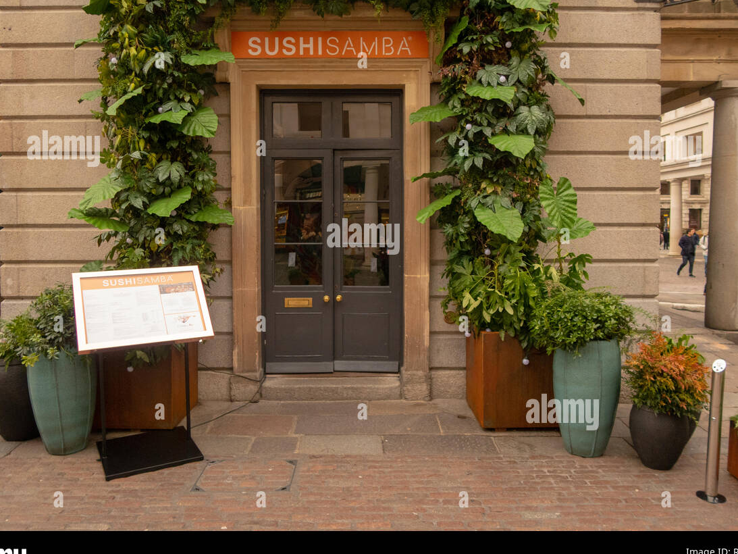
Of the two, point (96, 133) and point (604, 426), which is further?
point (96, 133)

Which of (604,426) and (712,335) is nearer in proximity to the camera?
(604,426)

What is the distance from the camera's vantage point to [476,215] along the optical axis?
6186 millimetres

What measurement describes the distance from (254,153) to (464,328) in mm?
3417

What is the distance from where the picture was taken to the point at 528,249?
6.60 meters

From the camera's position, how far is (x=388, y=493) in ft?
15.5

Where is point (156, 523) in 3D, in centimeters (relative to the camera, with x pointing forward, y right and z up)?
(426, -161, -186)

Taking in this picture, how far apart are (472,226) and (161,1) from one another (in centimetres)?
441

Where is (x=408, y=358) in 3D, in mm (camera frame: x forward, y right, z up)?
(7277, 514, -1049)

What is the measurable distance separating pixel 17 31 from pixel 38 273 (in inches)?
123

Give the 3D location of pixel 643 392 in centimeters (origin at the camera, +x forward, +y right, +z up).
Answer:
(512, 248, -104)

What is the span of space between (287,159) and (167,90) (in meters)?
1.69

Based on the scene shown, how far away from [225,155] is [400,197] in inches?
91.3

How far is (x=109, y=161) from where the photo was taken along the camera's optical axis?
21.0 ft

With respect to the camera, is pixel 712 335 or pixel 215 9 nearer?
pixel 215 9

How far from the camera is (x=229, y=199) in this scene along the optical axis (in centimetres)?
715

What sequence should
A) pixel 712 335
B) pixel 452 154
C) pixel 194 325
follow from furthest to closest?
1. pixel 712 335
2. pixel 452 154
3. pixel 194 325

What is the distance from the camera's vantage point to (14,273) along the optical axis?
727 centimetres

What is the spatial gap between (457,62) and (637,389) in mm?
4121

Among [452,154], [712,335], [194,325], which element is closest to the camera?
[194,325]

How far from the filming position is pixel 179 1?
6447mm

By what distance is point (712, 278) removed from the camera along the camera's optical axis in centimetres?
1141

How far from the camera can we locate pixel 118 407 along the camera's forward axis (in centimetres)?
611
